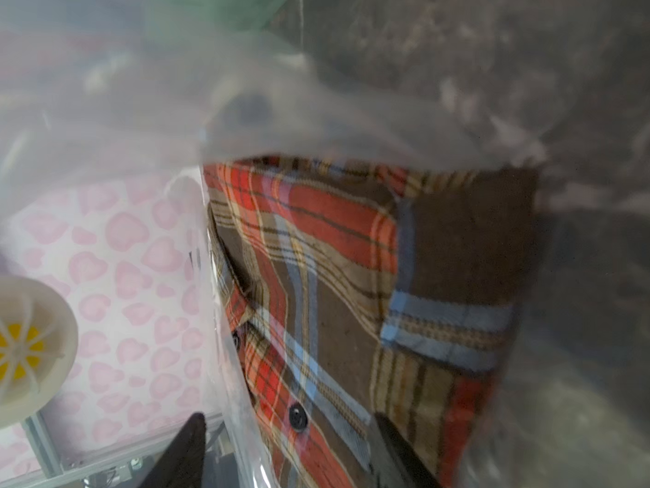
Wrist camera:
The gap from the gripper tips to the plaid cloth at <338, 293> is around six centimetres.
